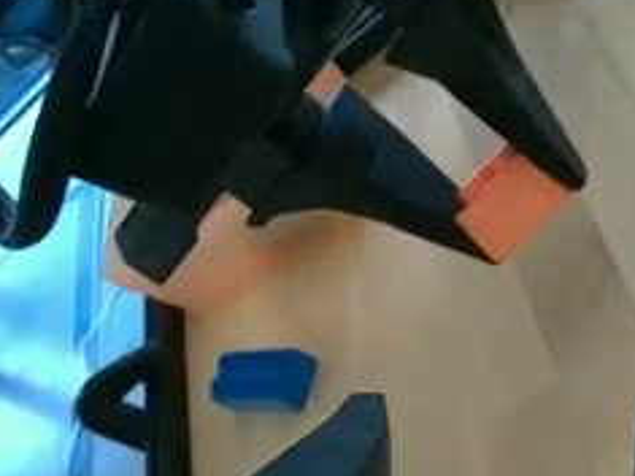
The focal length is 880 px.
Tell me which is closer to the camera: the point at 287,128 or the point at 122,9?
the point at 122,9

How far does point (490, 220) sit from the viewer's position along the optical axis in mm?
262

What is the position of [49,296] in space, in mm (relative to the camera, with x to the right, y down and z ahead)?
(-843, 191, 2933)

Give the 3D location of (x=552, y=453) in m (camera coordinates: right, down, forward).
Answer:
(0.105, 0.096, 0.377)

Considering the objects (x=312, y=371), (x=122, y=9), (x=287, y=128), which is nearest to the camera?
(x=122, y=9)

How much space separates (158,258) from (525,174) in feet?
0.382

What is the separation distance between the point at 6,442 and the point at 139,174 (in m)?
2.630

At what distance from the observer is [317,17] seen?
234mm

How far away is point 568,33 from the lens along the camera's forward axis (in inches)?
19.91

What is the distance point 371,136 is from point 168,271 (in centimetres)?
7.7

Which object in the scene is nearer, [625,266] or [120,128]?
[120,128]

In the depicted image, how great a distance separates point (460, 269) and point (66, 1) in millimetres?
289

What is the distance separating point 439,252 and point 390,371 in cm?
7.4

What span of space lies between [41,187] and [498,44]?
4.95 inches

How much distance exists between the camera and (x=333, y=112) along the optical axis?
0.275 m

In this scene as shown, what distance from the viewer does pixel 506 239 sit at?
0.263 meters

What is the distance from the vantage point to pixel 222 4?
178mm

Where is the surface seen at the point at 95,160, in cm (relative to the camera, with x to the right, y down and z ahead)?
(-4.7, -1.6, 19.7)

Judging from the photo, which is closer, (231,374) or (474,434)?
(474,434)

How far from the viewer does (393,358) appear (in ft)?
1.562

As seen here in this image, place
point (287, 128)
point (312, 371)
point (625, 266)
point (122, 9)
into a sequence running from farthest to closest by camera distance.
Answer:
point (312, 371), point (625, 266), point (287, 128), point (122, 9)

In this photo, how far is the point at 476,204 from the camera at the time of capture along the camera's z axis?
262 mm

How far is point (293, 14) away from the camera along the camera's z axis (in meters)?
0.230
